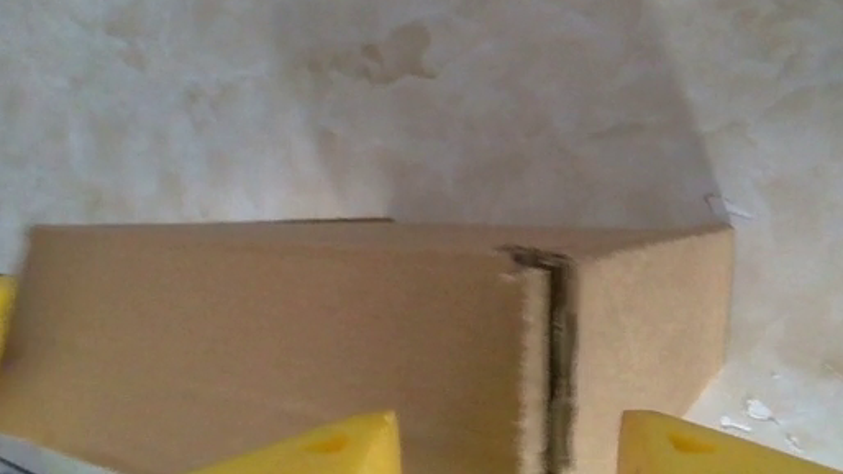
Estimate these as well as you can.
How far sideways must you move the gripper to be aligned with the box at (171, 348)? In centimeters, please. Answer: 7.4 centimeters left.
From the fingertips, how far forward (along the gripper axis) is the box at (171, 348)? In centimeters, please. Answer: 4.5 centimeters.
